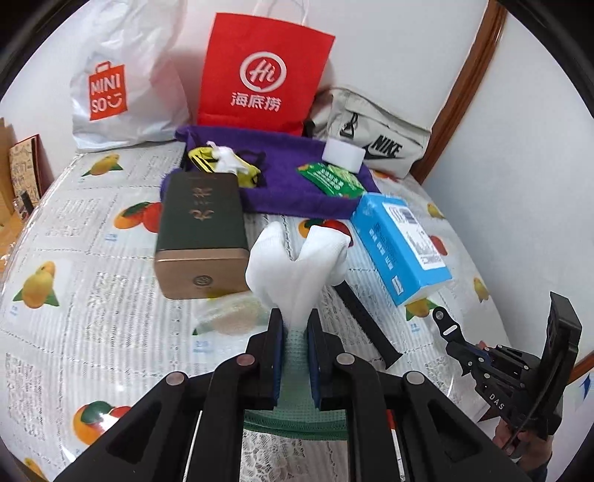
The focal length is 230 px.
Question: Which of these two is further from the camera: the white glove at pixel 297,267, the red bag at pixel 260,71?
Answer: red bag

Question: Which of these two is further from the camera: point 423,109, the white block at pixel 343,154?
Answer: point 423,109

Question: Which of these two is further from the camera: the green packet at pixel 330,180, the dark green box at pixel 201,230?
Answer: green packet

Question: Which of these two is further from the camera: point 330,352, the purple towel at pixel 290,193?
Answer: purple towel at pixel 290,193

